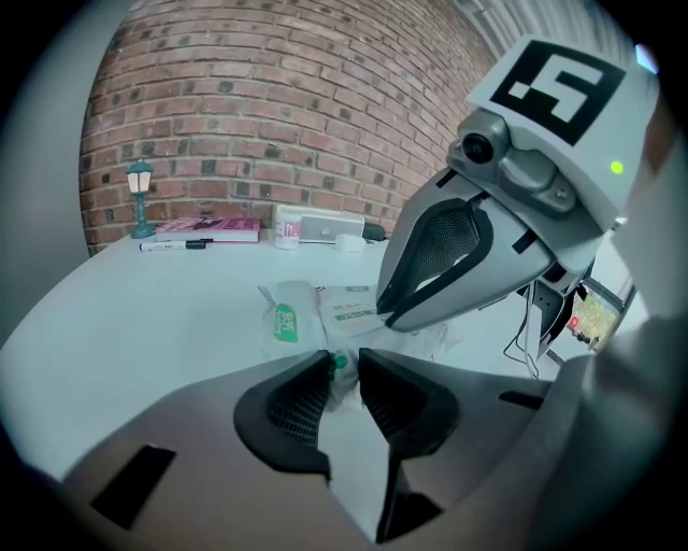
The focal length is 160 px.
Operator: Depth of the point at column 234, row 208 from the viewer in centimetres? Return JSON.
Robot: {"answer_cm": 40.0}
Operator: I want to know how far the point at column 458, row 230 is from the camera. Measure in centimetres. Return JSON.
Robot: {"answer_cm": 10.1}
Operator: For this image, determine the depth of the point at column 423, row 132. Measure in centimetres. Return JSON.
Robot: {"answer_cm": 52.2}
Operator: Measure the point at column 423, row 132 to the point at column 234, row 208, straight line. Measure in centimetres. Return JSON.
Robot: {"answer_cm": 78.1}
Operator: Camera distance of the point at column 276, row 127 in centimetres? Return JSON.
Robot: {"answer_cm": 34.2}
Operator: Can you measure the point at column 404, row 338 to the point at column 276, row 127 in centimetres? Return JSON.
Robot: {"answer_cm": 55.8}
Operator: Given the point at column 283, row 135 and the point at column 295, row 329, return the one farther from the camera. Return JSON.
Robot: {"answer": "point at column 283, row 135"}
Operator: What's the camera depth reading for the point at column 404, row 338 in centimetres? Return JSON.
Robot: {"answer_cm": 11.7}
